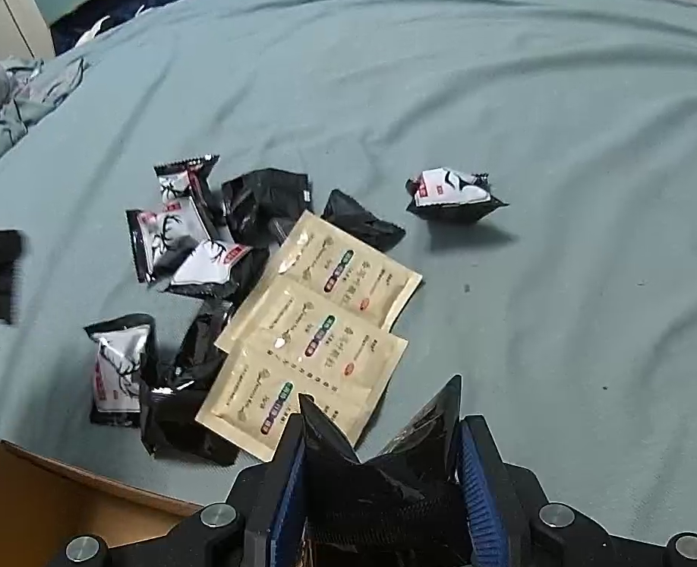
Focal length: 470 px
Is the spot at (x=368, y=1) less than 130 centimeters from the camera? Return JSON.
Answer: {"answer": true}
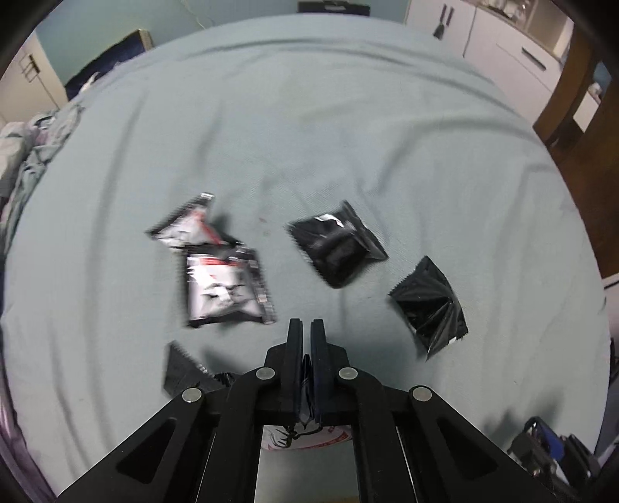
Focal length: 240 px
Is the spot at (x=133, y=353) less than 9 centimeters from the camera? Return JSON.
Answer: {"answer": false}
